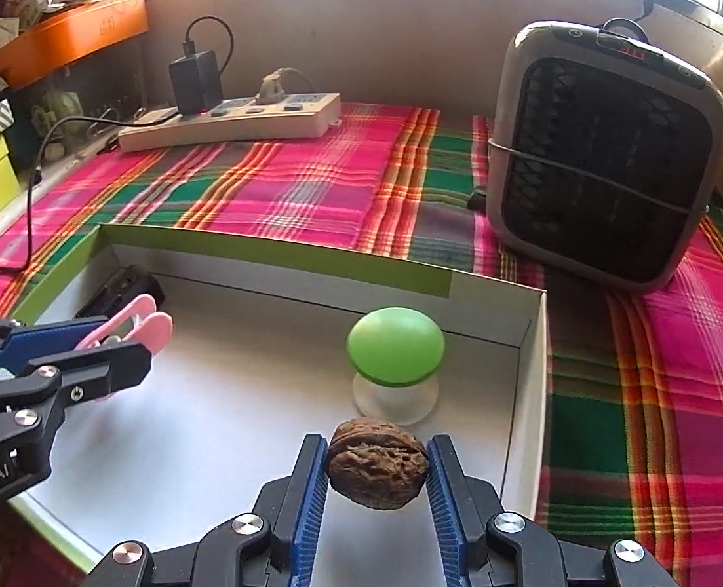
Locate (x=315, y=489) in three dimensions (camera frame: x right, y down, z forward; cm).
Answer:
(-1.2, 4.8, 9.0)

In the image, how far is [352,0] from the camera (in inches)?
15.96

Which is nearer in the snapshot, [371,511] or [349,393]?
[371,511]

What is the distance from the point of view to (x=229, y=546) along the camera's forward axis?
2.53 inches

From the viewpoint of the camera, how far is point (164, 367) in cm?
16.7

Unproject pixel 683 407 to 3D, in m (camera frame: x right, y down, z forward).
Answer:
(0.153, 0.048, 0.140)

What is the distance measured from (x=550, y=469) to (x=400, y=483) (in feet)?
0.23

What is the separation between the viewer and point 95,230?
0.651 feet

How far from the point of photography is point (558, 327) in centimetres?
17.8

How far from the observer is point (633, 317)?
0.599 ft

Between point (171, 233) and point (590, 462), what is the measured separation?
218mm

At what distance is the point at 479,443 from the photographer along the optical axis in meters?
0.14

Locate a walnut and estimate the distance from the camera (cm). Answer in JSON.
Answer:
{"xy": [377, 464], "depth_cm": 10.0}

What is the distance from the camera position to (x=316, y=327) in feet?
0.59

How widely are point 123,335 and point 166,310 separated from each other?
4.6 centimetres

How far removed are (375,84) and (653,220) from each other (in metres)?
0.41

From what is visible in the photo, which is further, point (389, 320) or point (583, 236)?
point (583, 236)

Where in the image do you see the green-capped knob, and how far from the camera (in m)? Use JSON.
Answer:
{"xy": [396, 353], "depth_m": 0.130}

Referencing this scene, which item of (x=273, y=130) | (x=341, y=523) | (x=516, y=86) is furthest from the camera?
(x=273, y=130)
